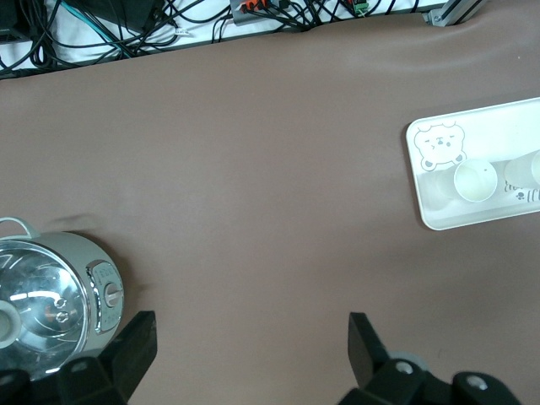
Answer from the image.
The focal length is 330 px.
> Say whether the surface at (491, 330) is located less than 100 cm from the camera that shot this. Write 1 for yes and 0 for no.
1
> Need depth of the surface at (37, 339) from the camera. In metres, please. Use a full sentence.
Measured from the camera, the surface at (37, 339) is 0.573 m away.
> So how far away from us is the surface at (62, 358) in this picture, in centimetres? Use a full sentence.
Along the camera's viewing axis, the surface at (62, 358) is 55.8 cm out.
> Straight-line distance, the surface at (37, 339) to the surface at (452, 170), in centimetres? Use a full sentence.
Measured in 3D, the distance from the surface at (37, 339) to the surface at (452, 170) is 80.4 cm.
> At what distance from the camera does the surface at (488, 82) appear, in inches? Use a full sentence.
From the viewpoint of this photo, the surface at (488, 82) is 25.6 in away.
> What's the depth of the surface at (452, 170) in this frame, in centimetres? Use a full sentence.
Relative to the camera, the surface at (452, 170) sits at a depth of 59.4 cm.
